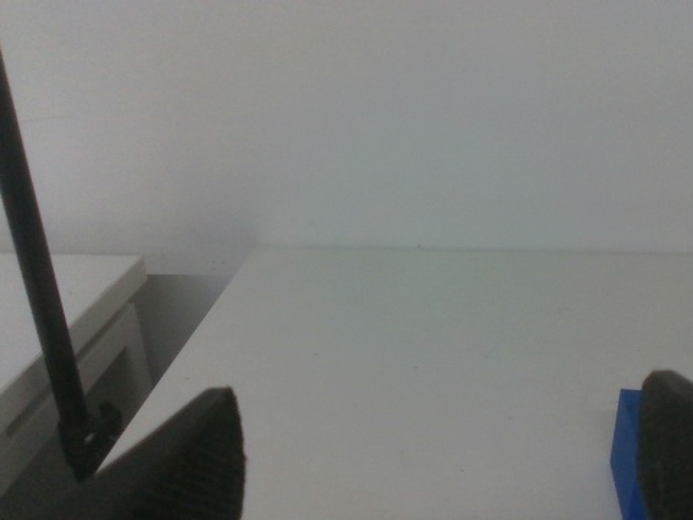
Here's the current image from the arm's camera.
1. is the thin black rod @ (28, 247) on the gripper's right side
True or false?
False
2. How far does the hand have to reach forward to get level with the thin black rod @ (28, 247)?
Approximately 11.6 inches
